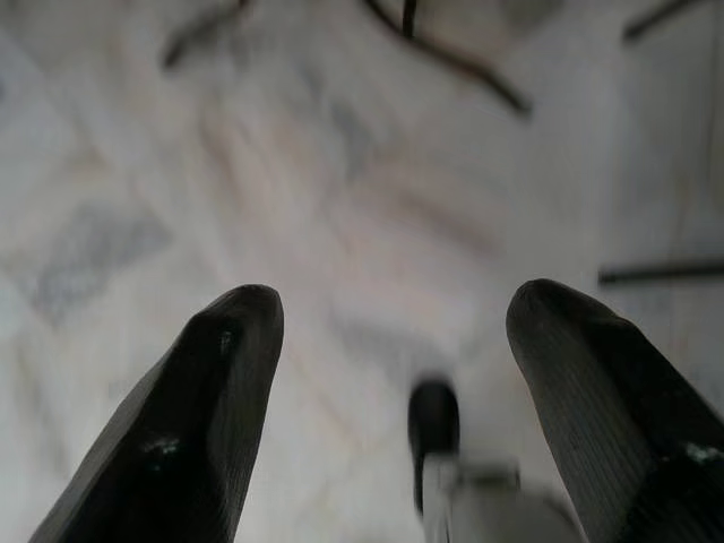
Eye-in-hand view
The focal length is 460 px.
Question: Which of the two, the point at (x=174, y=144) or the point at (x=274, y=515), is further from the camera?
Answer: the point at (x=174, y=144)

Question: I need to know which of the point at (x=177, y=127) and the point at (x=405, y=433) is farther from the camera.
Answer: the point at (x=177, y=127)

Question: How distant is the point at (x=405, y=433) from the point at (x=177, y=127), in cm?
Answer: 65.6 cm

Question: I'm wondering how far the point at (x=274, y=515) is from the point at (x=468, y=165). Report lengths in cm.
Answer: 62.6 cm

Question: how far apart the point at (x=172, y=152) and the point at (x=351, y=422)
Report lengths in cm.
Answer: 56.1 cm

